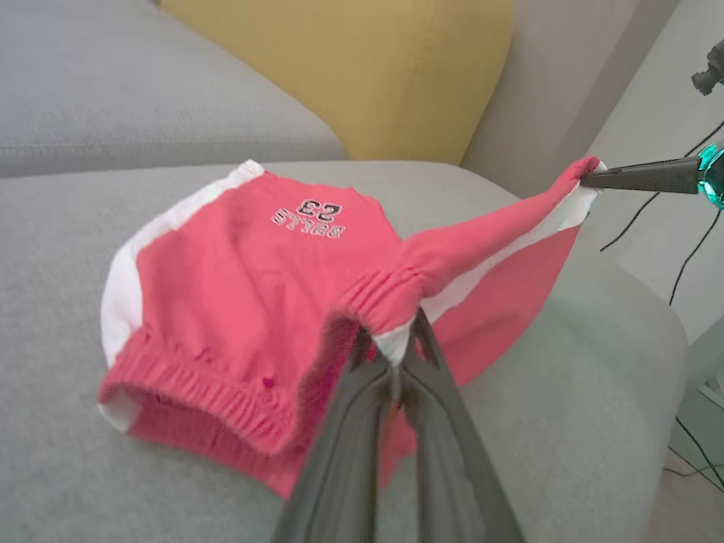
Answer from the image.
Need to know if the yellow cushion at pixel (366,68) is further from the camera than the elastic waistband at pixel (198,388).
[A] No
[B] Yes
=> B
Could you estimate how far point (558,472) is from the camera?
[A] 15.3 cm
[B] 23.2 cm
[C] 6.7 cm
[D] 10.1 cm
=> B
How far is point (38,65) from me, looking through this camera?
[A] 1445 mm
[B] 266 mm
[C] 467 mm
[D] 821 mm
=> C
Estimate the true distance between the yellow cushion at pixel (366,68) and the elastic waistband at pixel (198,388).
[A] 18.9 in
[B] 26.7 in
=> B
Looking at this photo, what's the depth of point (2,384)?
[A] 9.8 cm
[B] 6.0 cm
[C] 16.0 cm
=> C
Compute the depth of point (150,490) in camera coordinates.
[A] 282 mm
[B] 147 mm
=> B
